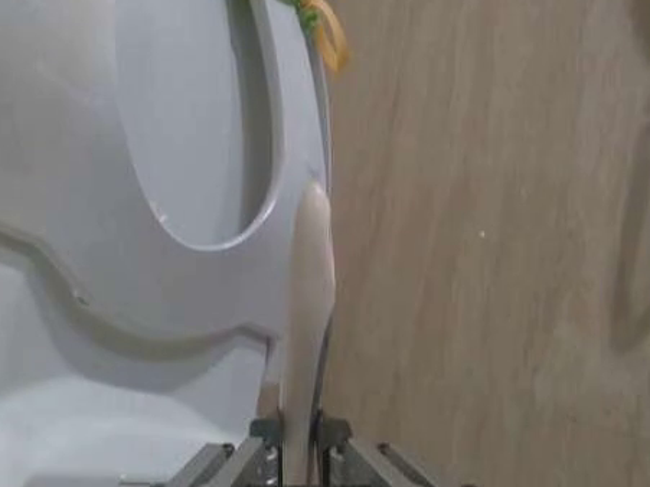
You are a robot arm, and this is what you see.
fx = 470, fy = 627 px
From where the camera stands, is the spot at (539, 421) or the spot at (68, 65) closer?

The spot at (68, 65).

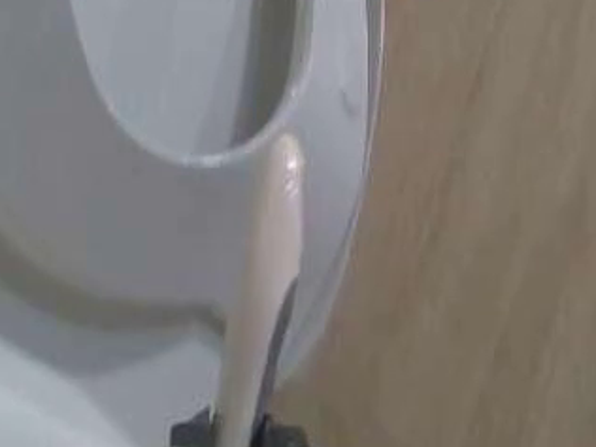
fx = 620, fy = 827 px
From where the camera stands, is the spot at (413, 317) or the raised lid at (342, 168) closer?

The raised lid at (342, 168).

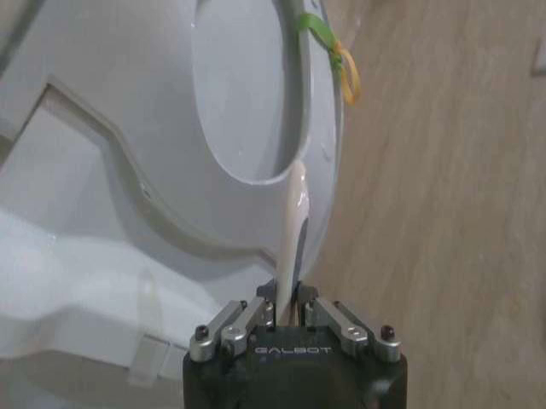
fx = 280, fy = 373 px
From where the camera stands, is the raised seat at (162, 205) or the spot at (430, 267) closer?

The raised seat at (162, 205).

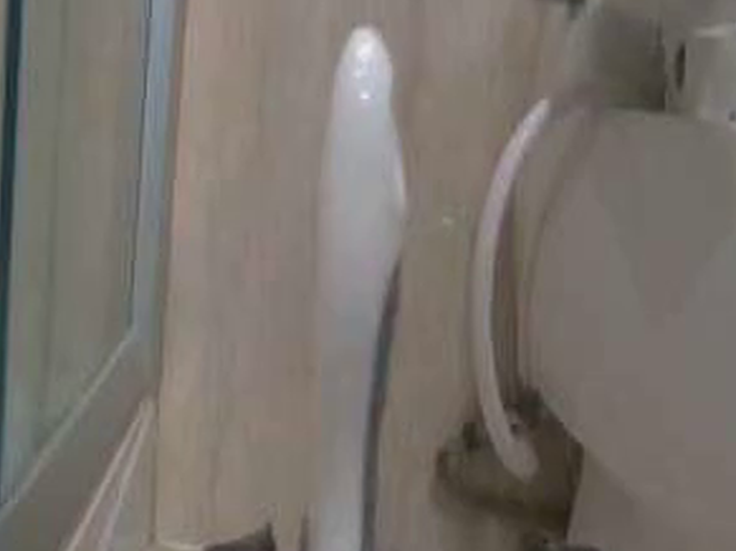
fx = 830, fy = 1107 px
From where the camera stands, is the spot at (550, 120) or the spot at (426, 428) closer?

The spot at (550, 120).

